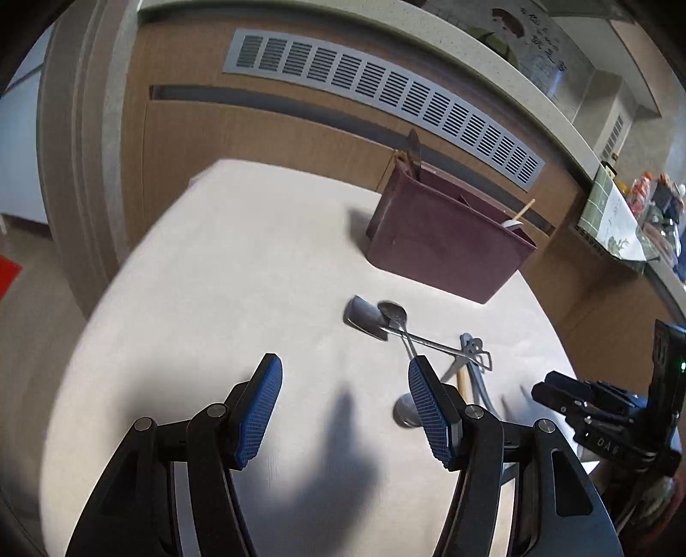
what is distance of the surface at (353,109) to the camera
About 32.9 cm from the camera.
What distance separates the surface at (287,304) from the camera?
Its depth is about 20.6 cm.
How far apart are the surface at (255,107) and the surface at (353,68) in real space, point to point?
Somewhere around 16.0 cm.
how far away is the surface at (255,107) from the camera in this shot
I'd estimate 32.2 cm.
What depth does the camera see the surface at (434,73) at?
28.2 cm or so.
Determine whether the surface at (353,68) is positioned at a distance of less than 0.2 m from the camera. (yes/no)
no
